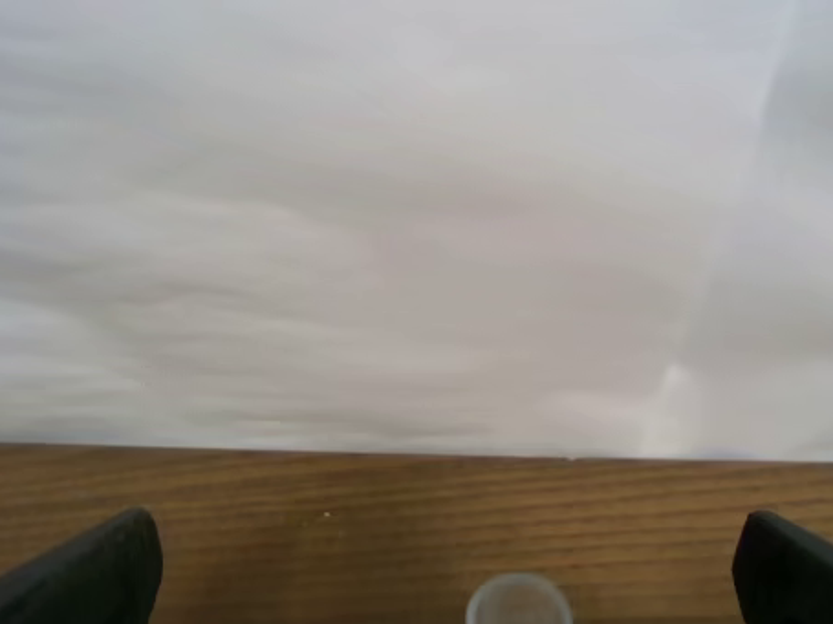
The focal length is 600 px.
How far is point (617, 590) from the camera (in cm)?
24.5
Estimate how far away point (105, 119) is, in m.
0.200
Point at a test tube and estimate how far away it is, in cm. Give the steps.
Location: (519, 619)
Endpoints: (465, 615), (570, 615)
Apparent span = 570 − 465 = 105 px
Actual span ≈ 4.1 cm
Depth = focal length × actual span / apparent span = 600 × 4.1 / 105 = 23.4 cm
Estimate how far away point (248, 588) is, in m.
0.243
